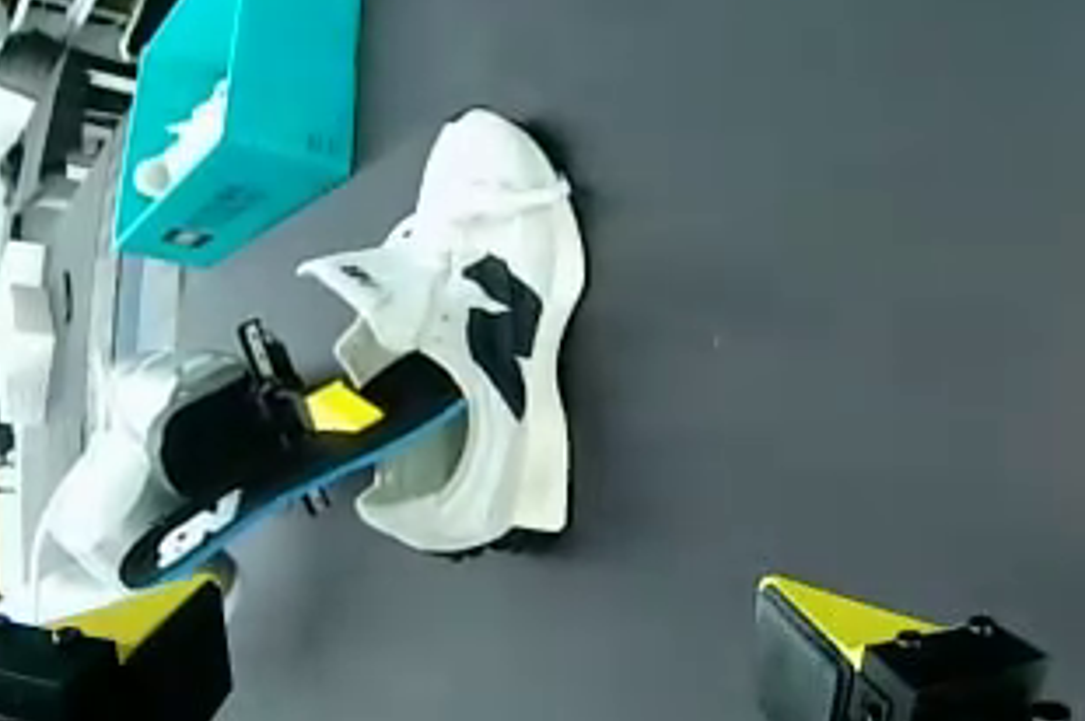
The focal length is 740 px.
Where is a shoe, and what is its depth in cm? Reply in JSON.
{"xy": [470, 285], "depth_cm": 42.7}
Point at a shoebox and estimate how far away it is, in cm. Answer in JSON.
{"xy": [260, 22], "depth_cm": 63.7}
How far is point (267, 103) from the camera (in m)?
0.63
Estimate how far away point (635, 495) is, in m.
0.41
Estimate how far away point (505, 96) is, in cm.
53.8
